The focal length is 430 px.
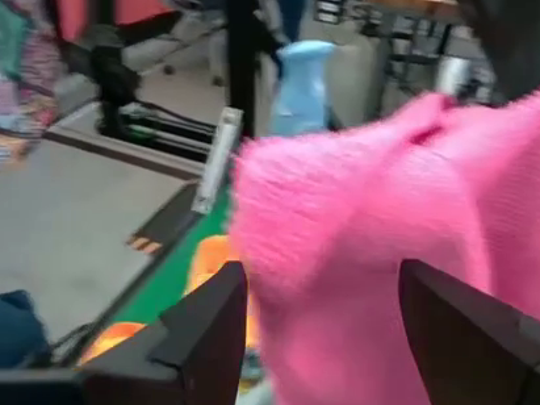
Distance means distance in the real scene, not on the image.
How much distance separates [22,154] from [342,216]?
247.9 centimetres

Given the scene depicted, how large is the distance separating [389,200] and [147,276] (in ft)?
1.424

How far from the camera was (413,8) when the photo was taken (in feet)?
5.633

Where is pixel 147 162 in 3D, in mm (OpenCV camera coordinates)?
(-616, -201, 2179)

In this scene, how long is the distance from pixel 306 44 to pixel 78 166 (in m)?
1.957

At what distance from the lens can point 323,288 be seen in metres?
0.116

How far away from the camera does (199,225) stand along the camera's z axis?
0.575 meters

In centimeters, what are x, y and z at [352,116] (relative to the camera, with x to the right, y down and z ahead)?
(48.9, -50.6, 252.6)

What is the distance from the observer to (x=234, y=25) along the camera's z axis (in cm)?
54.9

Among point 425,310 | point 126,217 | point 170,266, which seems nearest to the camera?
point 425,310

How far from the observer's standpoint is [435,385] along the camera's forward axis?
85 mm

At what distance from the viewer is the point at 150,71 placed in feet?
10.378

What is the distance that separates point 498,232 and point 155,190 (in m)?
1.959

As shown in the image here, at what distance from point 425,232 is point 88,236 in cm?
179.3

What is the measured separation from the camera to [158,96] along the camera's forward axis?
280.9cm

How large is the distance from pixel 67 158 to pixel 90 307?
1019 millimetres

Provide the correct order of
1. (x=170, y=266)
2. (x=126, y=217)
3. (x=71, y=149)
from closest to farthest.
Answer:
(x=170, y=266) → (x=126, y=217) → (x=71, y=149)

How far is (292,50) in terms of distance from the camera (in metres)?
0.430

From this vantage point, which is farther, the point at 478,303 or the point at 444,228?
the point at 444,228

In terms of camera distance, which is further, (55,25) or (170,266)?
(55,25)

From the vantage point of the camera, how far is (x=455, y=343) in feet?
0.251

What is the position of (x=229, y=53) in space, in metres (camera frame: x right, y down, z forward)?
(-0.054, -0.198, 0.575)

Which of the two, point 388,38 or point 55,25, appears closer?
point 388,38
